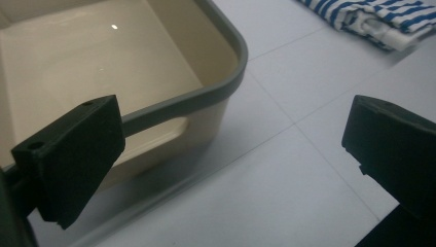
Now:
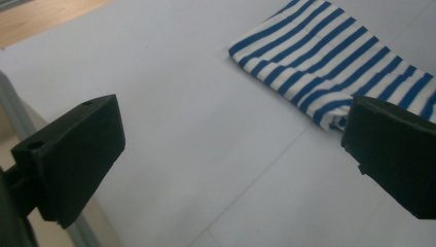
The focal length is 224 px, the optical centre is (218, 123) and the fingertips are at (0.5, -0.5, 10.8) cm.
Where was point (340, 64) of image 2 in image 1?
out of view
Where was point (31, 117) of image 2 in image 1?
out of view
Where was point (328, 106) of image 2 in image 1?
[343, 5]
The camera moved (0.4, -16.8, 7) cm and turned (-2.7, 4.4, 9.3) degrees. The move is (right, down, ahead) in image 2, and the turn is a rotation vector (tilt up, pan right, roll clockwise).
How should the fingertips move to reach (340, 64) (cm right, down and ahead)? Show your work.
In image 1: out of view, so can't triangulate
Depth ~ 25.8 cm
Right of the camera ~ 14.3 cm
Down from the camera ~ -6.9 cm
Offset = (right, down, depth) - fingertips = (14.3, -6.9, 25.8) - (0.5, -0.5, 10.8) = (13.8, -6.4, 15.0) cm
Would closing now pinch that exact spot? no
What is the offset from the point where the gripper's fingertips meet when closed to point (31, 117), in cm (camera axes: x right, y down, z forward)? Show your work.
In image 1: out of view, so can't triangulate
Depth ~ 12.9 cm
Right of the camera = (x - centre x) * depth / focal length = (31 - 218) * 12.9 / 224 = -10.8 cm
Down from the camera = (y - centre y) * depth / focal length = (117 - 123) * 12.9 / 224 = -0.3 cm
Offset = (right, down, depth) - fingertips = (-10.8, -0.3, 12.9) - (0.5, -0.5, 10.8) = (-11.3, 0.2, 2.1) cm
Would closing now pinch that exact spot? no
